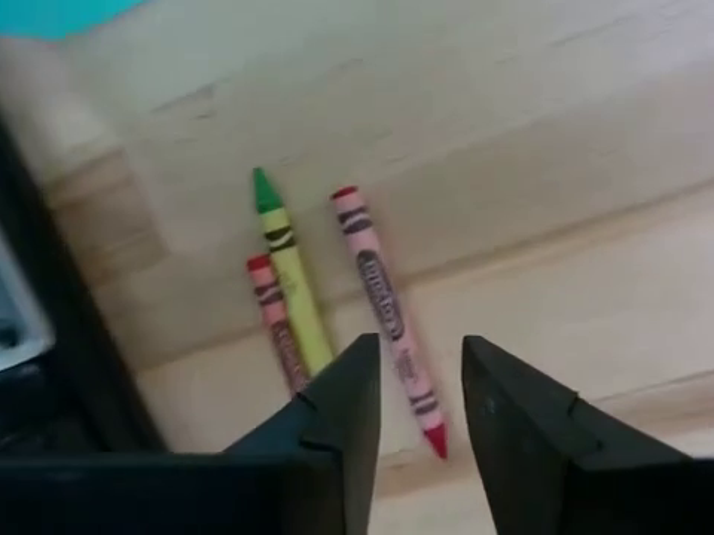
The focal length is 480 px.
From the wrist camera's point of view, how high or low is the pink crayon at (350, 202) relative to the gripper's aim? Use inches.
Answer: Up: 1.0 inches
fingertips to the pink crayon at (350, 202), forward component along the tool axis only? Use inches.
Answer: 1.8 inches
What lateral offset separates the pink crayon at (350, 202) from the gripper's fingertips? Use inches.
Answer: Left: 0.7 inches
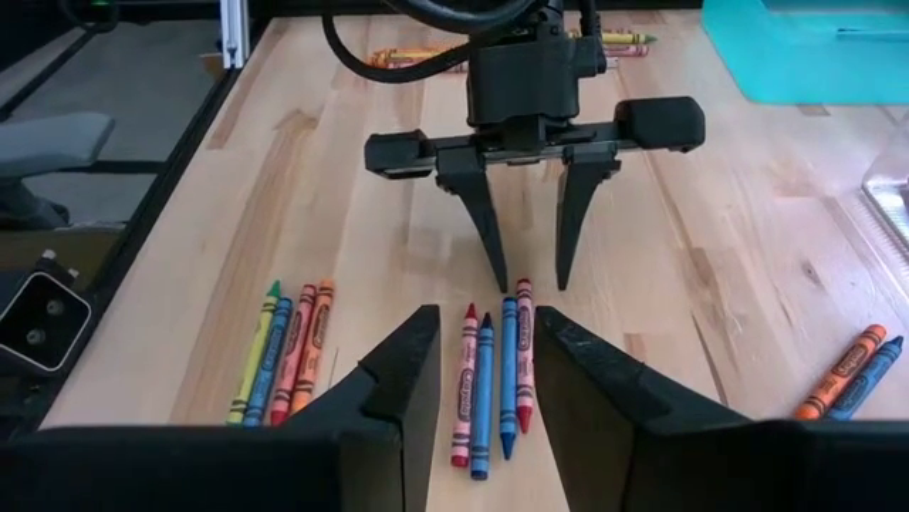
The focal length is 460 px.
From the wrist camera's point of view, how high or low is the yellow-green crayon at (237, 406) relative to the gripper's aim? Use inches.
Answer: Down: 4.1 inches
fingertips to the teal bin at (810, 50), forward component along the tool axis only? Use inches.
Answer: 11.7 inches
What lateral offset separates the yellow-green crayon at (237, 406) from the gripper's fingertips? Use inches.
Answer: Left: 4.8 inches
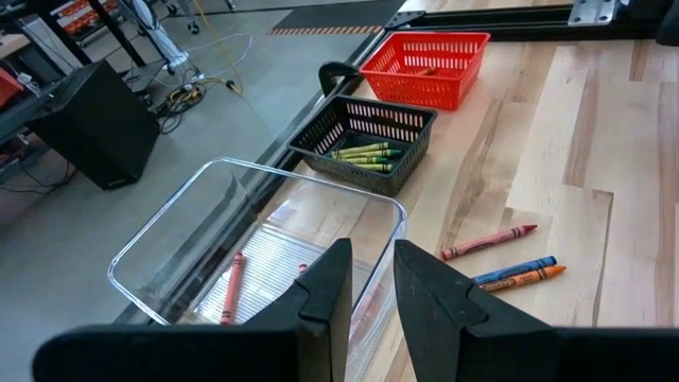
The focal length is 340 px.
From the wrist camera's point of view, how high or low is the orange crayon at (528, 277) relative to the gripper's aim? Use inches.
Answer: Down: 4.3 inches
fingertips to the orange crayon at (528, 277), forward component along the tool axis only? Use inches.
Answer: 6.0 inches
What lateral offset separates the orange crayon at (528, 277) from the gripper's fingertips? Use inches.
Answer: Right: 5.8 inches
